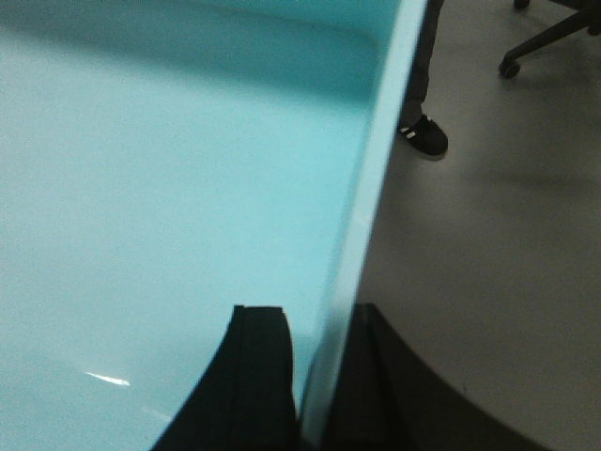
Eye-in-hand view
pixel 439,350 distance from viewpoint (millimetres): 1158
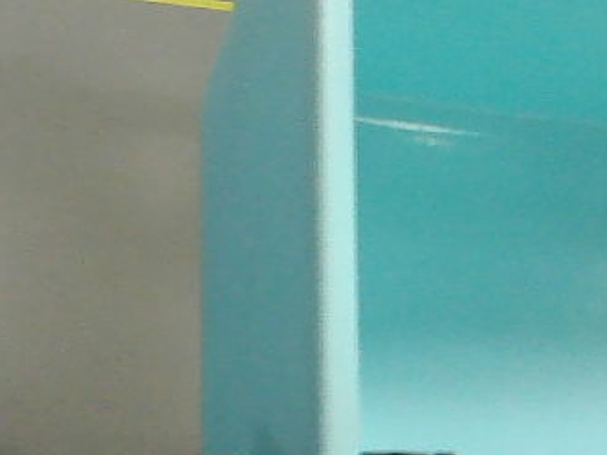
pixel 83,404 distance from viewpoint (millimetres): 1398
